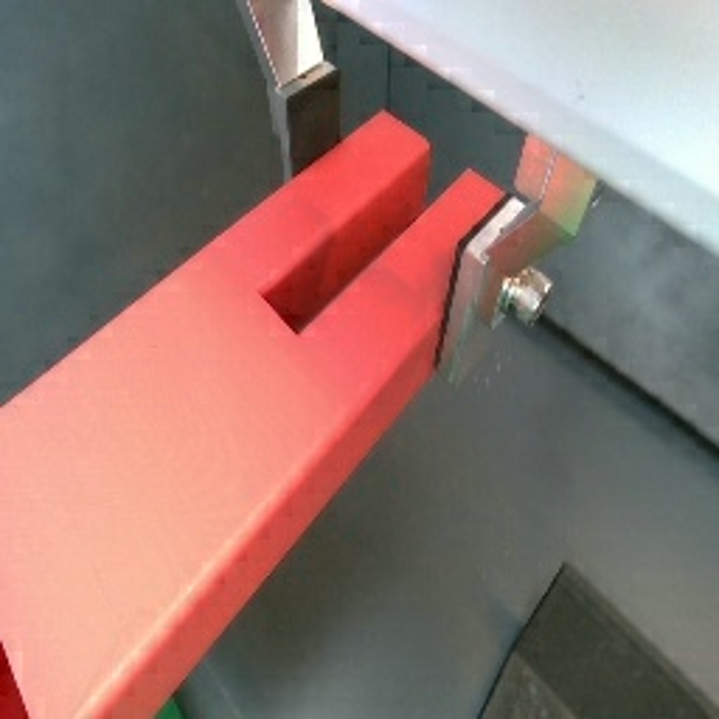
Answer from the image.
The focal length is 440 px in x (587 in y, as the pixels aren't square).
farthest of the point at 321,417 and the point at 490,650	The point at 490,650
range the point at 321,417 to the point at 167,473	0.036 m
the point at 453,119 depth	0.321 m
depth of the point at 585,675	0.189 m
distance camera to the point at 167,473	0.099 m
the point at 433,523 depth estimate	0.239 m
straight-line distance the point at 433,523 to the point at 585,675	0.084 m
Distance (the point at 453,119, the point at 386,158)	0.194 m
